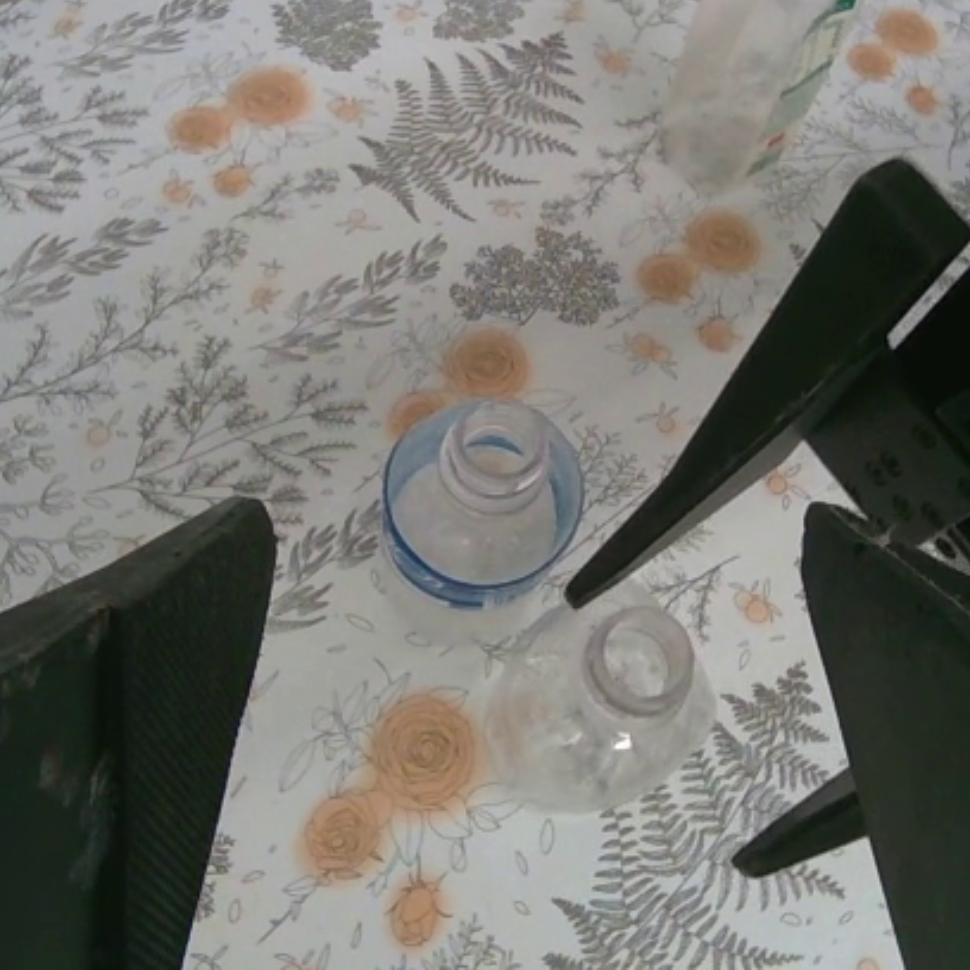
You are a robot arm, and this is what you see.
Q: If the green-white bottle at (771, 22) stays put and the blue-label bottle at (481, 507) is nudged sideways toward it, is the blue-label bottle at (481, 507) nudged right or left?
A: right
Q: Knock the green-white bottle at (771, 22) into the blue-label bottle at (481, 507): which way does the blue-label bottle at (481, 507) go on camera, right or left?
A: left
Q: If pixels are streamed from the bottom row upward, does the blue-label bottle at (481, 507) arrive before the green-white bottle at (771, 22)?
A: yes
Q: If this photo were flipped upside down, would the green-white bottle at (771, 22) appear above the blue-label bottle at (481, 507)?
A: no
